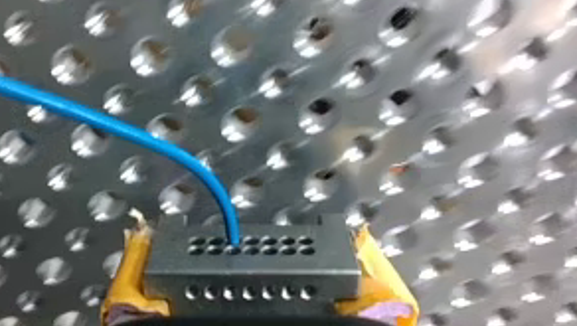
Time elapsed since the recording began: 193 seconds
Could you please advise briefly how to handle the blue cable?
Gently, without sharply bending or yanking it
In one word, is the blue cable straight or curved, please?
Curved
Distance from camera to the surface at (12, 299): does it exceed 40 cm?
No
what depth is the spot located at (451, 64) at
Estimated at 14.7 cm.
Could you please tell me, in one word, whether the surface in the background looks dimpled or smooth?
Dimpled
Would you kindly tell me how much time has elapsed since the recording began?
193 seconds
